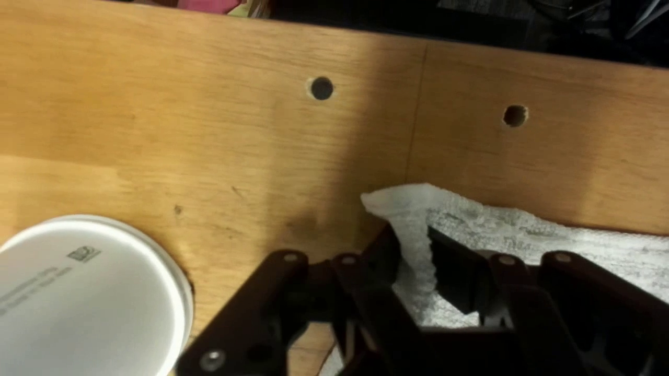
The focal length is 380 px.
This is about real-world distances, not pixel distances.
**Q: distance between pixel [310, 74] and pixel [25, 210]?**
5.5 inches.

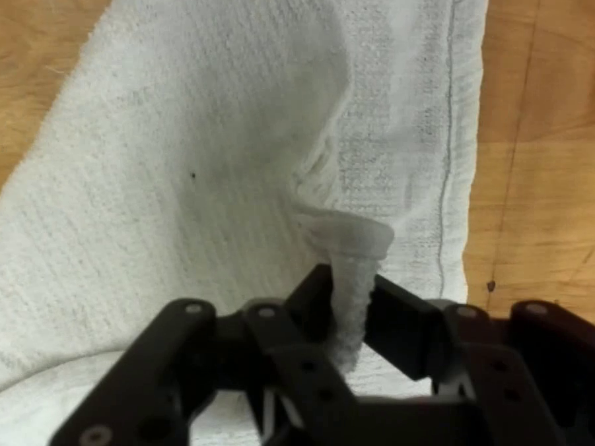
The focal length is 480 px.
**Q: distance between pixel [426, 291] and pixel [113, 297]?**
5.6 inches.

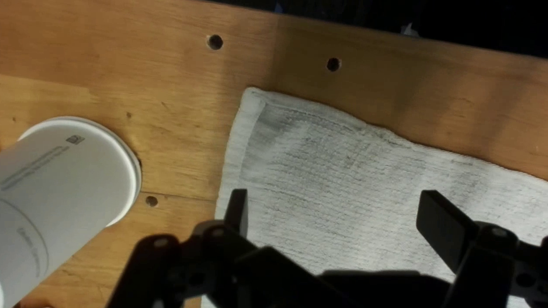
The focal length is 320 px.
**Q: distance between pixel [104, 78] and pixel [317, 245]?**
8.1 inches.

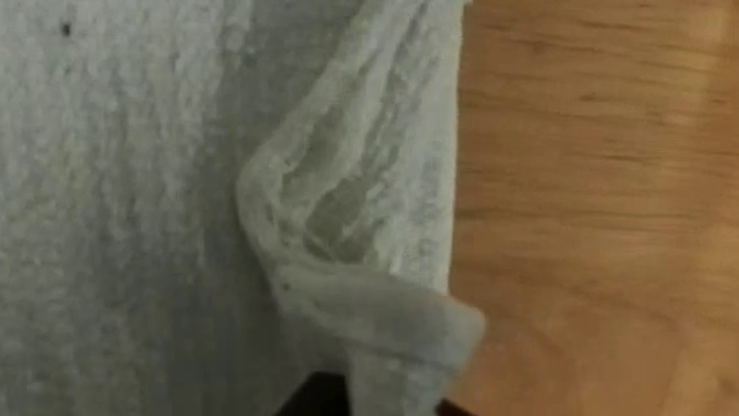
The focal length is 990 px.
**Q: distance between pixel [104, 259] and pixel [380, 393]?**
2.0 inches.

